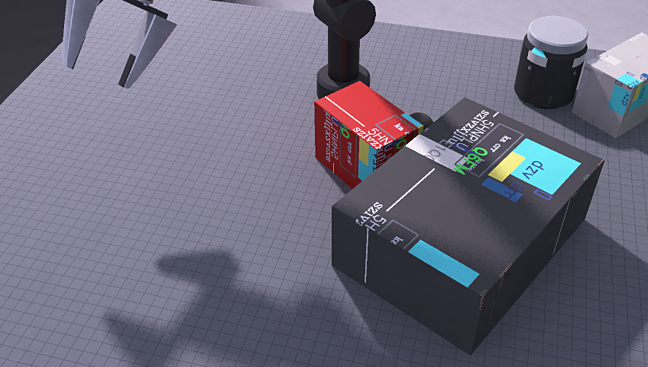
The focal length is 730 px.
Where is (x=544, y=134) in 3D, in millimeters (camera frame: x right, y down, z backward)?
(238, -53, -787)

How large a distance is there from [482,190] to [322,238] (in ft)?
0.603

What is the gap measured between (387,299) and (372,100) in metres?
0.238

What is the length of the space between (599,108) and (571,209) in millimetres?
240

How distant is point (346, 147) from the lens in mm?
823

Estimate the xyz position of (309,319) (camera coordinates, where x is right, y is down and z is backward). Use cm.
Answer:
(-1.4, 13.4, -71.6)

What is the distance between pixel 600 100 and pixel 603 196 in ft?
0.464

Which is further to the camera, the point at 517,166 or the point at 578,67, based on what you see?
the point at 578,67

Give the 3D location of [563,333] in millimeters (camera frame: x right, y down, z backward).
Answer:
(231, 145, -702)

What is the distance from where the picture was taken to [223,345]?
69.5 cm

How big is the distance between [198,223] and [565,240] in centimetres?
40.2

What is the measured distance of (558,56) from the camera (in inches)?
35.78

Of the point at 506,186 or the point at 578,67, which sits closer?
the point at 506,186

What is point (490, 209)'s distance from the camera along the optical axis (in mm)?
702

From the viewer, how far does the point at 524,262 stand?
0.684 metres

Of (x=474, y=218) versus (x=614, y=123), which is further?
(x=614, y=123)

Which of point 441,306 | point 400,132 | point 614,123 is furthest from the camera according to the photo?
point 614,123

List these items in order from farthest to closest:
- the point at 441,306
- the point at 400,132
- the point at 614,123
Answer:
1. the point at 614,123
2. the point at 400,132
3. the point at 441,306

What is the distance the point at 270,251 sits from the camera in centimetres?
78.3

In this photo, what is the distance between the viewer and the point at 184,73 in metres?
1.035

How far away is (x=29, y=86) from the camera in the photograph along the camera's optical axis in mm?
1014

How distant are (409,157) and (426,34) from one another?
1.339 ft

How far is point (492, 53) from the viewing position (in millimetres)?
1068
